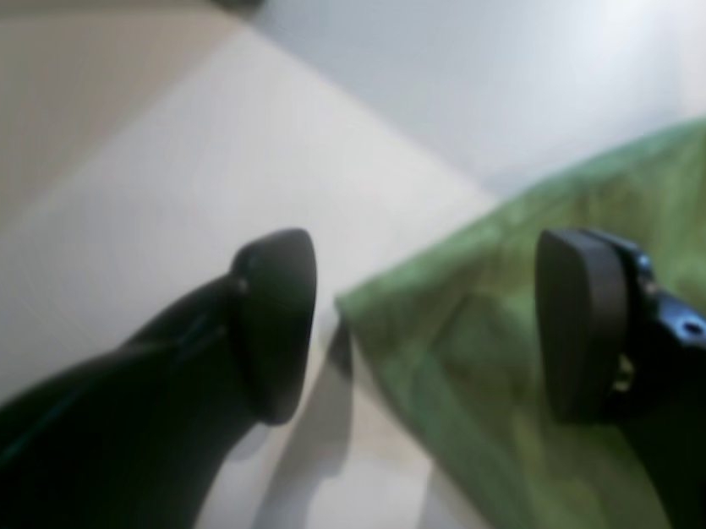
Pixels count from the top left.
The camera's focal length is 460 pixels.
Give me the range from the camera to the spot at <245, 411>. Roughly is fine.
4 in.
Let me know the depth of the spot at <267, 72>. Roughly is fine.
7 in.
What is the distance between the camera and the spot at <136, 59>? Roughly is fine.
7 in.
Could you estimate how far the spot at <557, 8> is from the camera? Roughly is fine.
7 in.
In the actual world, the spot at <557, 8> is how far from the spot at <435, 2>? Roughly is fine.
2 in.
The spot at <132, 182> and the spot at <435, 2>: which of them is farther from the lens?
The spot at <435, 2>.
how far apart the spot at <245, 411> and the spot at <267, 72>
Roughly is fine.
5 in.
